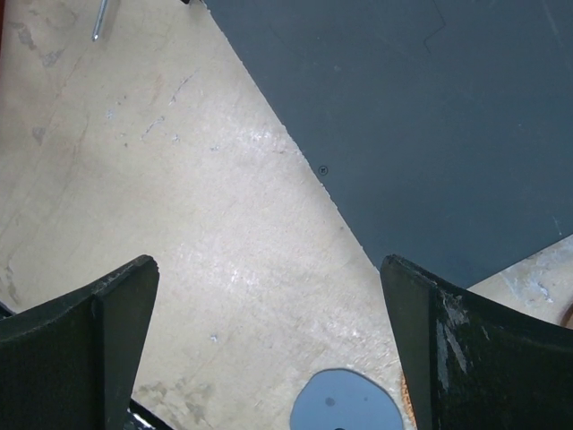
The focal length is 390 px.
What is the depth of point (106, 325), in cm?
10.4
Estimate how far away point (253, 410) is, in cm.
31.1
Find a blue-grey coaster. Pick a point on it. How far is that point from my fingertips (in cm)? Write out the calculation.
Where the fingertips would meet: pixel (268, 261), depth ≈ 15.0 cm
Blue-grey coaster: pixel (343, 402), depth ≈ 28.5 cm
Forward = object depth - fingertip depth = 28.5 - 15.0 = 13.5 cm
Right of the fingertips ≈ 5.3 cm
Down from the fingertips ≈ 11.8 cm
Straight-line distance = √(forward² + right² + down²) = √(13.5² + 5.3² + 11.8²) = 18.7 cm
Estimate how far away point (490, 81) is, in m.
0.203
